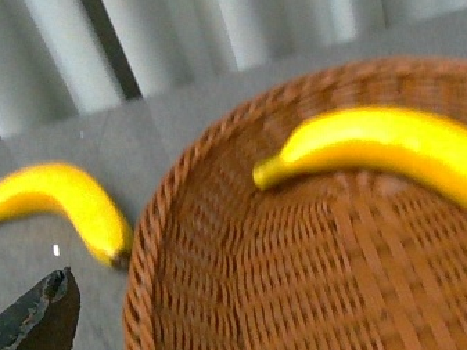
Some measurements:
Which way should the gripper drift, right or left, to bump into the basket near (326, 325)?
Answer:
Right.
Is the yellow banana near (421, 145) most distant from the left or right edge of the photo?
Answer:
Left.
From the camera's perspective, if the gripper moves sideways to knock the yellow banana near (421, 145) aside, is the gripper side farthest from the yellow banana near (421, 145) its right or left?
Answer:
Left.
